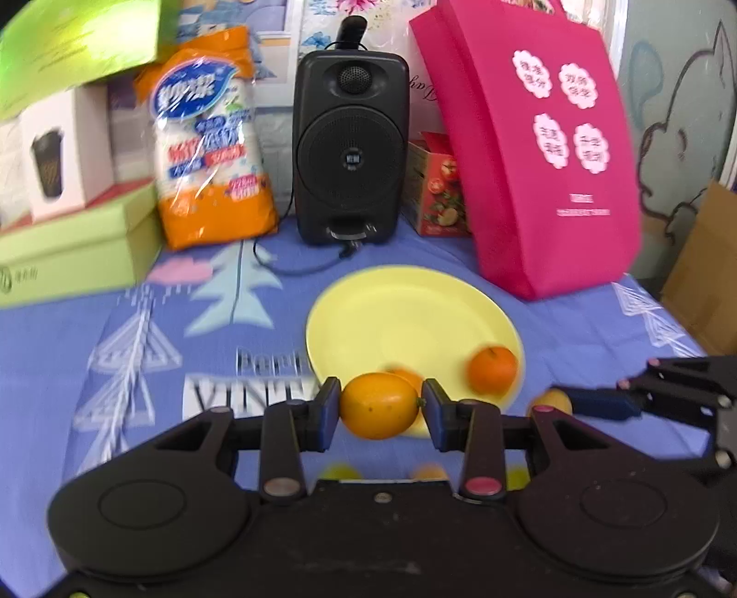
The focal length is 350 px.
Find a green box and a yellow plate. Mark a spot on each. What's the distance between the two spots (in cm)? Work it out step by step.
Green box: pixel (106, 245), depth ≈ 27.1 cm
Yellow plate: pixel (423, 320), depth ≈ 32.4 cm
Difference in the image plane ≈ 33.5 cm
Depth difference = 32.4 − 27.1 = 5.3 cm
Straight-line distance = √(difference in the image plane² + depth difference²) = √(33.5² + 5.3²) = 33.9 cm
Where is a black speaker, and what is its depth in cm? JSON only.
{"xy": [351, 96], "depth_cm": 31.0}
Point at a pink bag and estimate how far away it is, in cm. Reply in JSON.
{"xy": [525, 86], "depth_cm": 33.2}
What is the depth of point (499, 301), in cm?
35.5
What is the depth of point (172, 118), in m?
0.293
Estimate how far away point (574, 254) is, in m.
0.371
